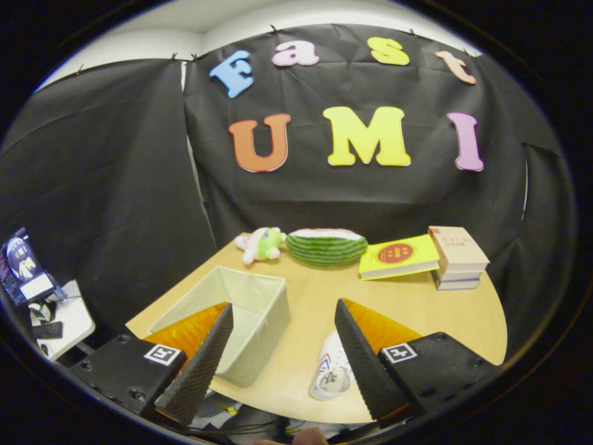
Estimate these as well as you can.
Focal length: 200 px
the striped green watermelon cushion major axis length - 11.3in
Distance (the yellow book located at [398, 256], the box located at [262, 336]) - 20.0in
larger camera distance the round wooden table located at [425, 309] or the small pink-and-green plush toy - The small pink-and-green plush toy
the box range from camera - 12.9in
